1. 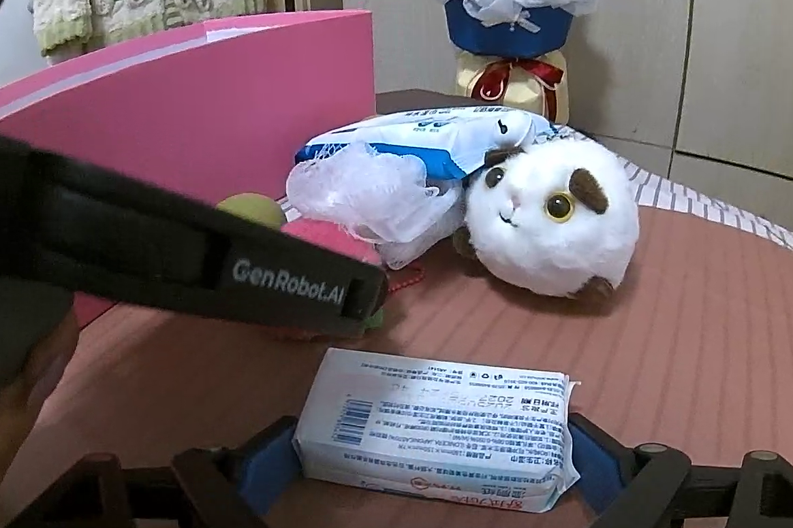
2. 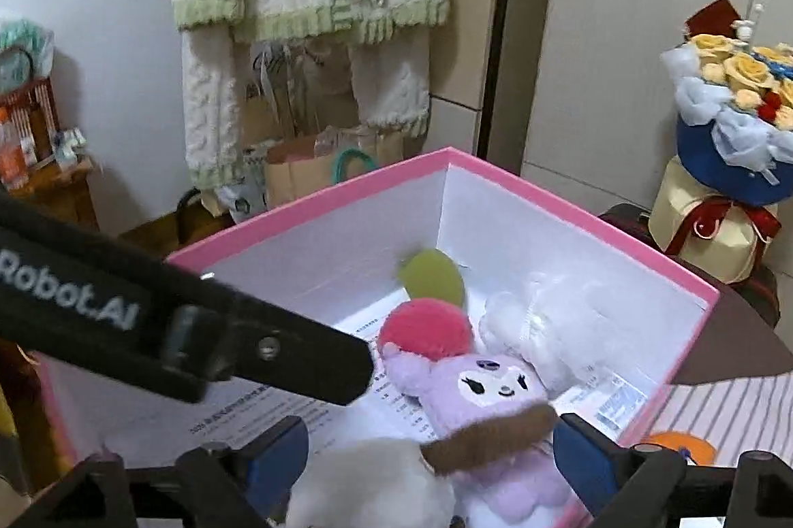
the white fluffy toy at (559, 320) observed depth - 27.2 cm
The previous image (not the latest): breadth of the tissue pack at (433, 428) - 3.8 cm
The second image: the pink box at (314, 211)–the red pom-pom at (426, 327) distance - 9.3 cm
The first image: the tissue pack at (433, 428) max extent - 7.1 cm
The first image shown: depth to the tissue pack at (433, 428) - 12.6 cm
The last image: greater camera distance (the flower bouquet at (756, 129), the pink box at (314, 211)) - the flower bouquet
